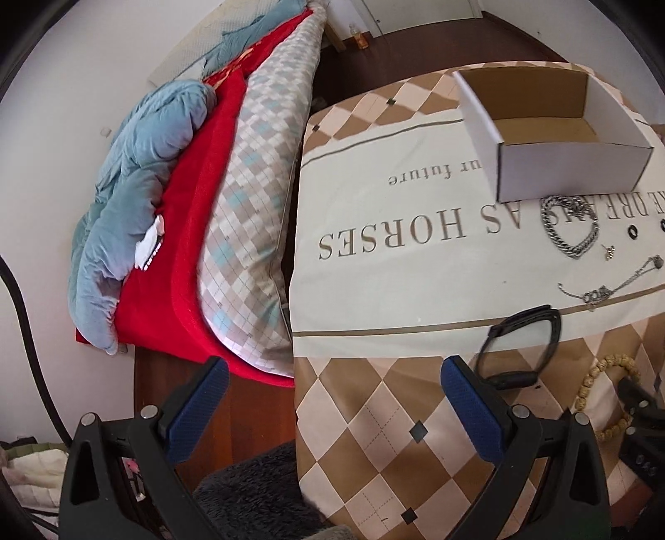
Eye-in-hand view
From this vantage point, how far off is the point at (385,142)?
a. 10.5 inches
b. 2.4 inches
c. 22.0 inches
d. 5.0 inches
a
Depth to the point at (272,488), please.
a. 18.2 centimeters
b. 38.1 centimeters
a
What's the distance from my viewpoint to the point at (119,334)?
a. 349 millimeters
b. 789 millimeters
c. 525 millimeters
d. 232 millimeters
c
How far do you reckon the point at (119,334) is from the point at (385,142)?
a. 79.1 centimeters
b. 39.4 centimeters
a
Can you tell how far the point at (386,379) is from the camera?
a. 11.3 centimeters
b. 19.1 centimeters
b
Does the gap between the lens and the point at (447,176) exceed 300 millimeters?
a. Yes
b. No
b
